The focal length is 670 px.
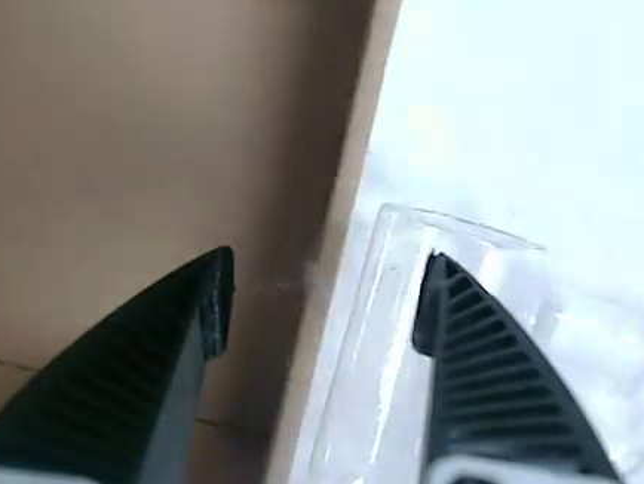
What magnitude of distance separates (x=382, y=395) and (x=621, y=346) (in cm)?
6.6

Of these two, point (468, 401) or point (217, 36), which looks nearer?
point (468, 401)

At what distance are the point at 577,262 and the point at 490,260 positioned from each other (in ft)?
0.08

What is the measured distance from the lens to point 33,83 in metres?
0.20

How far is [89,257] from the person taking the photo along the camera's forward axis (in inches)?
7.93

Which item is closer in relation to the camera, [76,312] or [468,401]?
[468,401]

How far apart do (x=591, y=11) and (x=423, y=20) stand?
0.05m

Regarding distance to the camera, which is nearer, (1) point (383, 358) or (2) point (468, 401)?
(2) point (468, 401)

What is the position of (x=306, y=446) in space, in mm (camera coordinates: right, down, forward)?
(-5, 59, 198)

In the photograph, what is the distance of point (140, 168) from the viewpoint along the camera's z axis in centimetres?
19.8

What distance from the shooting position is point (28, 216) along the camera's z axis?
0.662ft

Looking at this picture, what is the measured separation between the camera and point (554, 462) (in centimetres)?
8.9

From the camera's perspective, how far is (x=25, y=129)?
200 mm

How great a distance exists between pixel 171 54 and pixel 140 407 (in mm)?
129

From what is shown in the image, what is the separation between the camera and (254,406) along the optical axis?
201 millimetres

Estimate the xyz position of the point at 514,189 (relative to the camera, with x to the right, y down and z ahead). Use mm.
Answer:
(54, -15, 191)

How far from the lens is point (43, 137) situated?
199 mm

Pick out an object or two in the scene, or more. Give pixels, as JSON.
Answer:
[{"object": "clear bottle", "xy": [382, 321]}]
